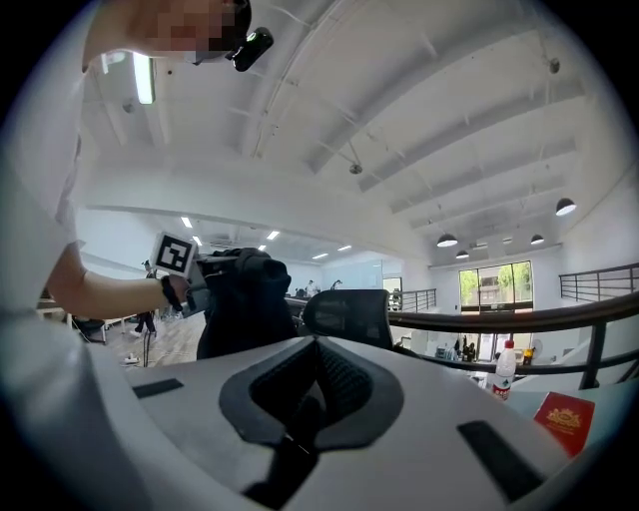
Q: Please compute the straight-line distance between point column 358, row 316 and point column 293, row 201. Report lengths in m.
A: 2.70 metres
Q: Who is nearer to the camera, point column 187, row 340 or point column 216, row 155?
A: point column 216, row 155
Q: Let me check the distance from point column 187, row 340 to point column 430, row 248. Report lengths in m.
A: 8.99 metres
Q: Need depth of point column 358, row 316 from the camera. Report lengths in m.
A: 0.35 metres
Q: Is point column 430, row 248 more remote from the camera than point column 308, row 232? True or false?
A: true
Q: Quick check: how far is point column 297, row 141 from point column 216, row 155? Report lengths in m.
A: 1.39 metres
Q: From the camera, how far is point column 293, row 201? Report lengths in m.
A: 2.67 metres
